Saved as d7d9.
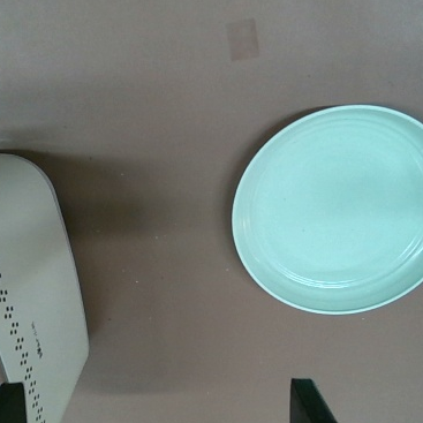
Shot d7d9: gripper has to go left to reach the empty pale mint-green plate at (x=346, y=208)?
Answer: no
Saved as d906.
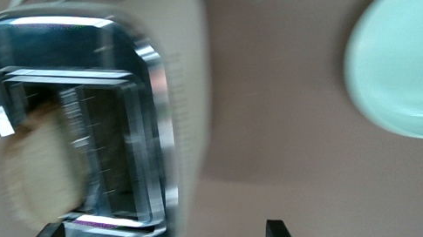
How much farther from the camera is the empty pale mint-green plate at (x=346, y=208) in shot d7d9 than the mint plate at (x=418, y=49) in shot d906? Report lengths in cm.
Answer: 5.4
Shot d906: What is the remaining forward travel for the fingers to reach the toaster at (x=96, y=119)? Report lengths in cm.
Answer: 11.7
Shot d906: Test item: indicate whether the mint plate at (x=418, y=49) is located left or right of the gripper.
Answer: right
